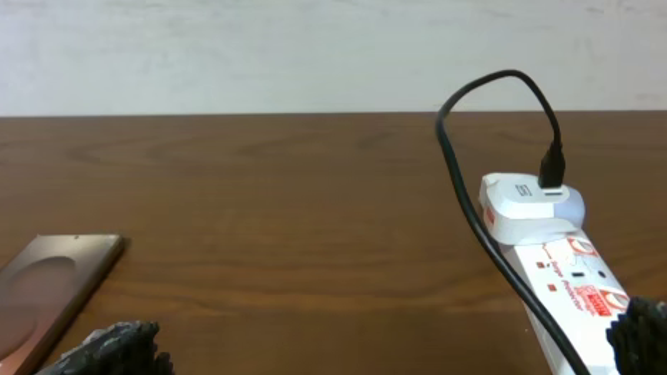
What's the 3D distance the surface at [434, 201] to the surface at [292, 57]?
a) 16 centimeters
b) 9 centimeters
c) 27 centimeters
c
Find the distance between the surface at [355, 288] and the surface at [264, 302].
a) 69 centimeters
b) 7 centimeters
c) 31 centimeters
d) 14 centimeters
b
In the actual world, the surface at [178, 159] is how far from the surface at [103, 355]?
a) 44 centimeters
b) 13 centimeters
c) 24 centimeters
a
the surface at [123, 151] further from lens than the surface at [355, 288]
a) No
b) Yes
b
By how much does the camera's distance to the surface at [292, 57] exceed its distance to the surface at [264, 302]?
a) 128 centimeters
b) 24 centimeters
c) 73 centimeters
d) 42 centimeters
b
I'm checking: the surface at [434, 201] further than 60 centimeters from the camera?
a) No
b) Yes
a
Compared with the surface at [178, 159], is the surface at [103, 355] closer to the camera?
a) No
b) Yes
b
